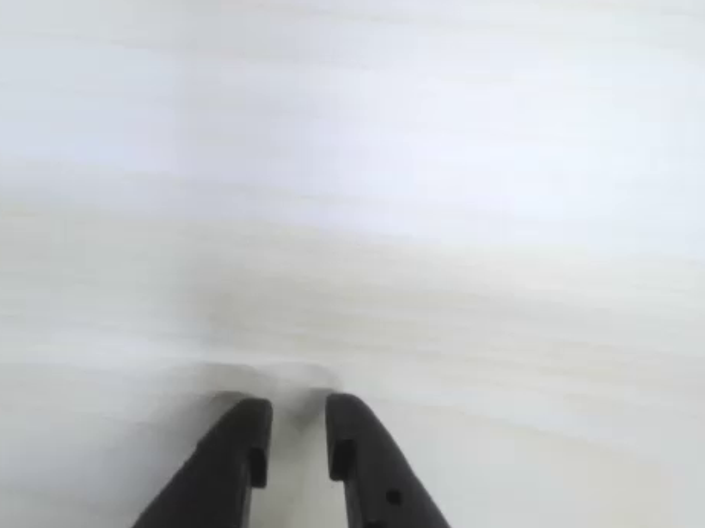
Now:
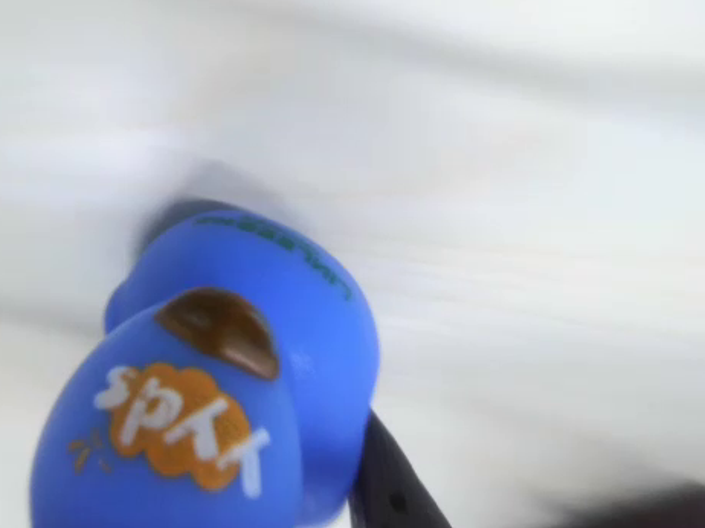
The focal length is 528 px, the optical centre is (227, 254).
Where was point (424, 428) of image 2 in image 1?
out of view
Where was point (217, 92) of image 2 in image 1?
out of view
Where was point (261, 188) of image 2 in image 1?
out of view
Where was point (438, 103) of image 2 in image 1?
out of view
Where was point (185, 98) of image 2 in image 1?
out of view
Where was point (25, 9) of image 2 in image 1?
out of view
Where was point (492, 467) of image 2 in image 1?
out of view
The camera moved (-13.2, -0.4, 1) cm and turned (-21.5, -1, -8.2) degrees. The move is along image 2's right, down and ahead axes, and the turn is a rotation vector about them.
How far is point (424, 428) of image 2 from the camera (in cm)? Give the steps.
In image 1: out of view, so can't triangulate
Depth by eye ≈ 14.0 cm
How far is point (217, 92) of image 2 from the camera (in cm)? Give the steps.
In image 1: out of view, so can't triangulate
Depth by eye ≈ 11.1 cm
